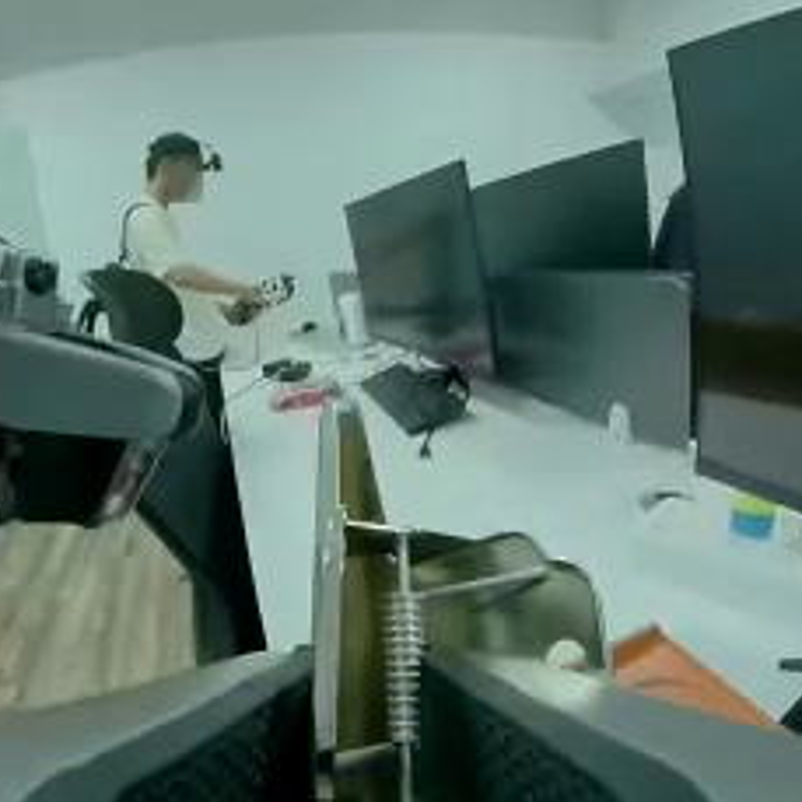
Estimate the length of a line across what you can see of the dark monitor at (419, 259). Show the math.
Actual span ≈ 37.2 cm
Edge pixels: (404, 184), (439, 359)
Apparent span = sqrt((439 - 404)^2 + (359 - 184)^2) = 178 px
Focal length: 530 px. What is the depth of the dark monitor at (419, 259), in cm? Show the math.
Distance from the camera = focal length * actual span / apparent span = 530 * 37.2 / 178 = 110.8 cm
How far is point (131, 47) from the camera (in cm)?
272.7
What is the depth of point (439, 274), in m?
1.012
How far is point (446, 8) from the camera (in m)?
3.261
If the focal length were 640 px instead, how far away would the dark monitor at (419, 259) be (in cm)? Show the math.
Distance from the camera = focal length * actual span / apparent span = 640 * 37.2 / 178 = 133.8 cm
